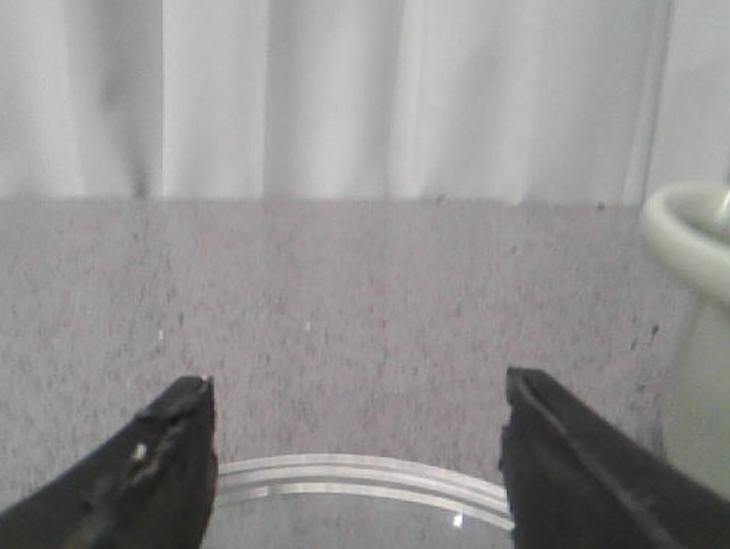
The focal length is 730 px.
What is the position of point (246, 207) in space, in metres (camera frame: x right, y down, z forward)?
(-0.092, -0.051, 0.561)

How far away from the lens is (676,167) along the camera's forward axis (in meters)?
0.587

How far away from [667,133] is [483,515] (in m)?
0.418

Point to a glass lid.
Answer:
[359, 478]

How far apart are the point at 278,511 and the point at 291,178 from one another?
35.9 centimetres

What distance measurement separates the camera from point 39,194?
0.567 meters

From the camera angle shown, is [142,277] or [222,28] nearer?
[142,277]

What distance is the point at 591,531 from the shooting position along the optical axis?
0.269 feet

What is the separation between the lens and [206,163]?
1.859 feet

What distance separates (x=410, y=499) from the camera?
0.270 m

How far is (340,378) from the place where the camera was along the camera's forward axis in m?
0.344

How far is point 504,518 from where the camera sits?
0.864 feet

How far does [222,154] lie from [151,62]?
0.084m

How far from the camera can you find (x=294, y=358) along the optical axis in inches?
14.16

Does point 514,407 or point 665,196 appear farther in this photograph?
point 665,196

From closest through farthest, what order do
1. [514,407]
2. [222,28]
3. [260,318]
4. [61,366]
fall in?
1. [514,407]
2. [61,366]
3. [260,318]
4. [222,28]

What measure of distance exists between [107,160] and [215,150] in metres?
0.083

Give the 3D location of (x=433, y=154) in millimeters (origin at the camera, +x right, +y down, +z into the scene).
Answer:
(55, -96, 578)

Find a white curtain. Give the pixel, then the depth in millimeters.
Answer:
(331,58), 548 millimeters
